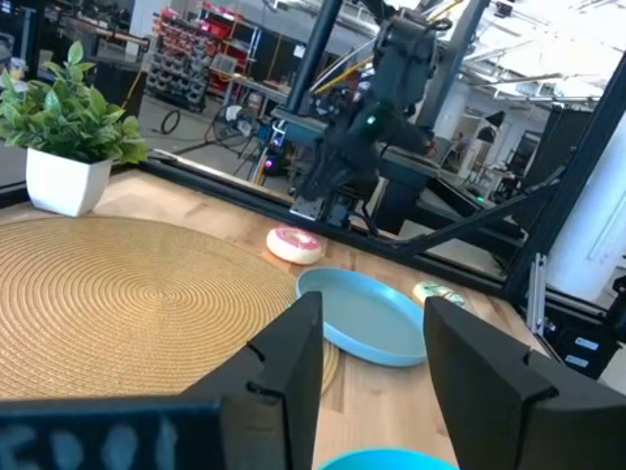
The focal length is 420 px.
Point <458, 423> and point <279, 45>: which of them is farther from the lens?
Point <279, 45>, I'd say.
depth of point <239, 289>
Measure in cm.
I'd estimate 45.4 cm.
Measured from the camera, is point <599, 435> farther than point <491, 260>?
no
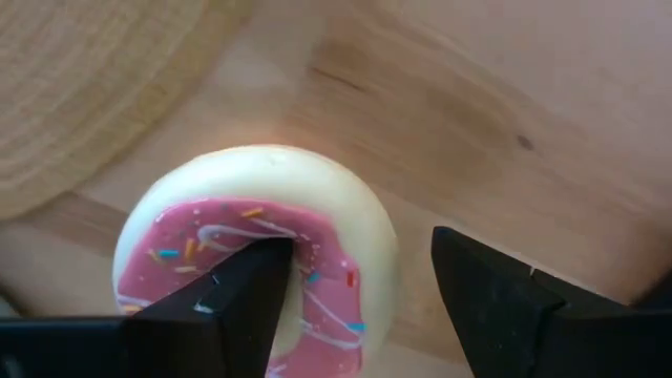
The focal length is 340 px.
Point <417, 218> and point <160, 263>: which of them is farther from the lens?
Point <417, 218>, I'd say.
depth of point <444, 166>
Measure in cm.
I'd estimate 10.7 cm.
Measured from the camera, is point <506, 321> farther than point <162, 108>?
no
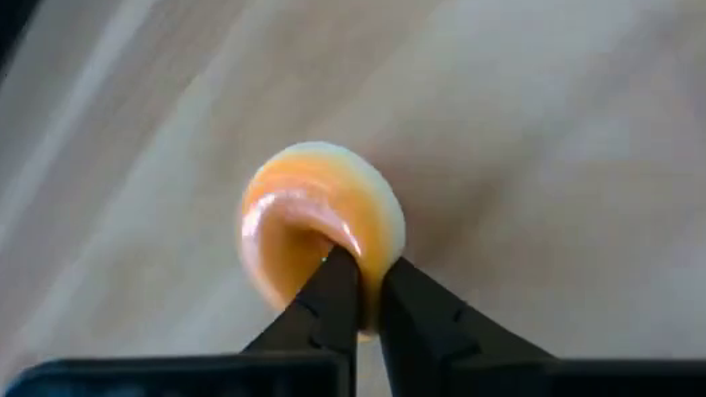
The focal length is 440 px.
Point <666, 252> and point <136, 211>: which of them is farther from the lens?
Point <136, 211>, I'd say.
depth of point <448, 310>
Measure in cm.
I'd estimate 7.5 cm.
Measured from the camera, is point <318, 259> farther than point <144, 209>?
no
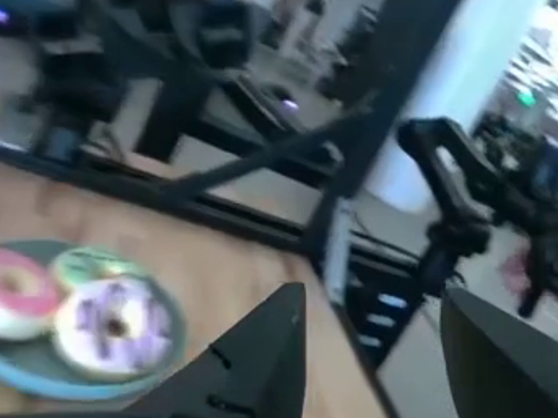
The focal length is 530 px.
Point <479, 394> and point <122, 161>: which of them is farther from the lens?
Point <122, 161>, I'd say.
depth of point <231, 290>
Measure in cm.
I'd estimate 56.9 cm.
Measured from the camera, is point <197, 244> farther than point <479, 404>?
yes
